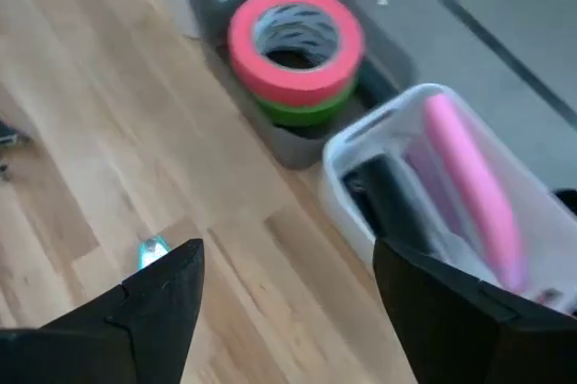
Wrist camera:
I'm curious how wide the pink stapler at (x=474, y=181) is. 3.2 centimetres.
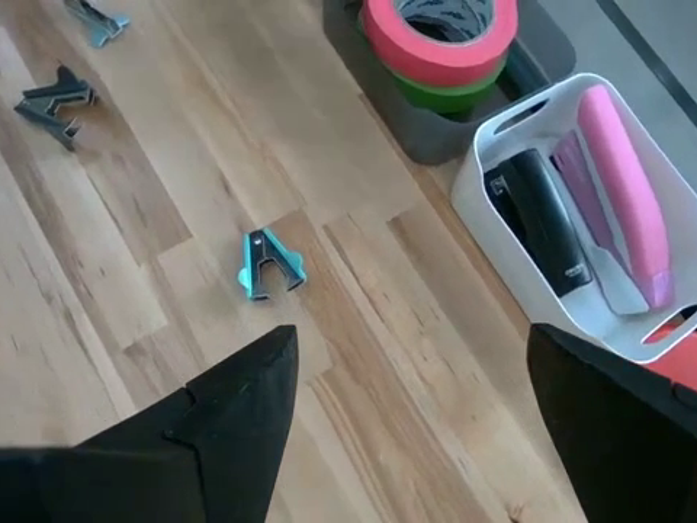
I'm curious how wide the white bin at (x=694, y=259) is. 20.0 centimetres.
